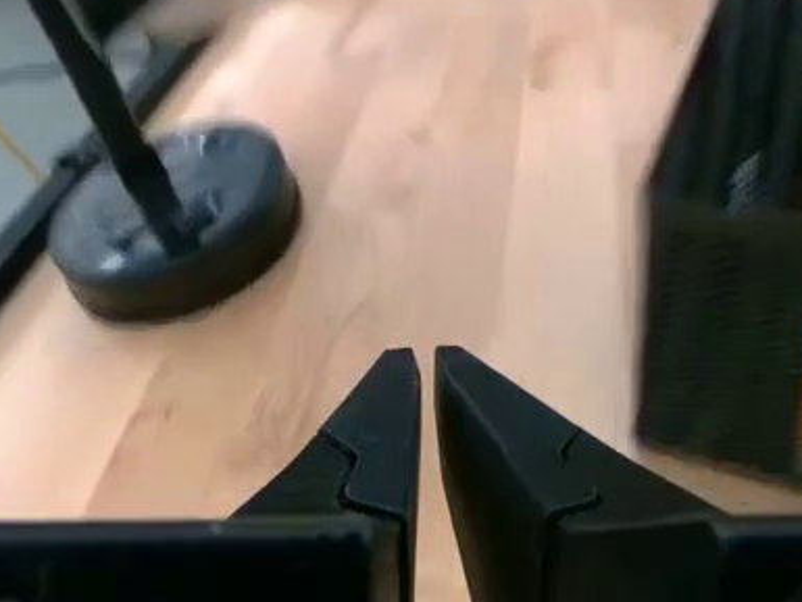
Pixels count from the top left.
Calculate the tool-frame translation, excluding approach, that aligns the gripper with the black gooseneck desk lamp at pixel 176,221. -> left 9.5cm and down 4.0cm
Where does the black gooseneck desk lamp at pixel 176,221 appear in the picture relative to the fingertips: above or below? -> above
